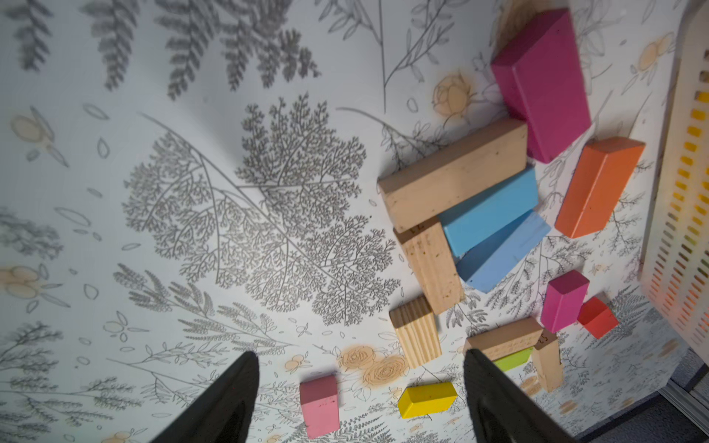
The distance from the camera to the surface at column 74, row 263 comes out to 4.3 inches.
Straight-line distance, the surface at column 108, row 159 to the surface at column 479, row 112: 6.3 inches.
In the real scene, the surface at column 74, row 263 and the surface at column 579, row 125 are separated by 9.7 inches, point to point.
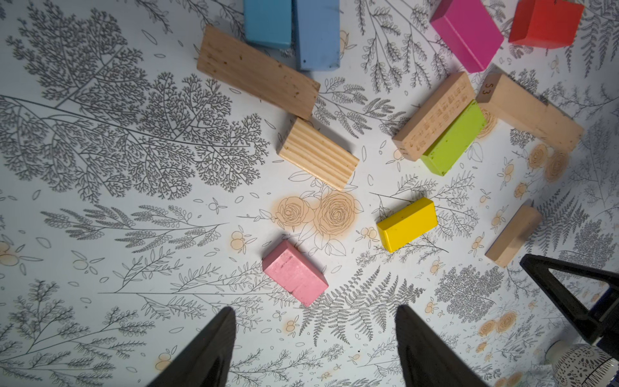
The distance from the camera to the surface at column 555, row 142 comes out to 9.2 inches.
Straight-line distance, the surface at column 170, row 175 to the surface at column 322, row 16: 5.6 inches.
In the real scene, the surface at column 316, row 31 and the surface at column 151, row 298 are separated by 8.9 inches, point to point.
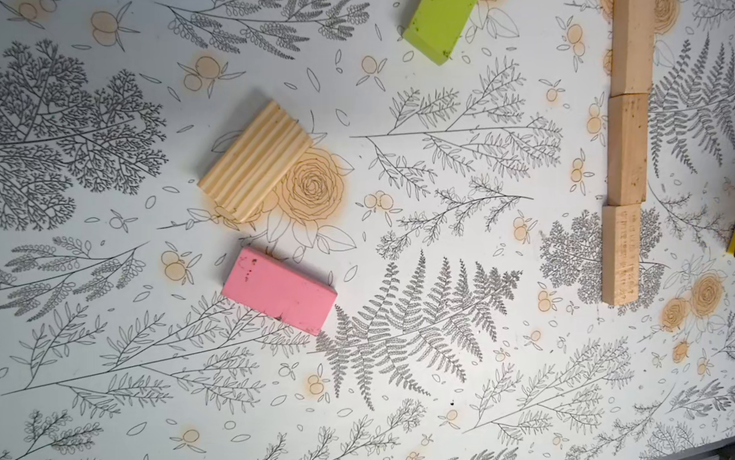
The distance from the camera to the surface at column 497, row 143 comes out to 10.5 inches.
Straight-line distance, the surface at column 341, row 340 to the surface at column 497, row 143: 6.5 inches.
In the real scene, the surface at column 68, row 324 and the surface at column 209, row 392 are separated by 3.2 inches, point to point.
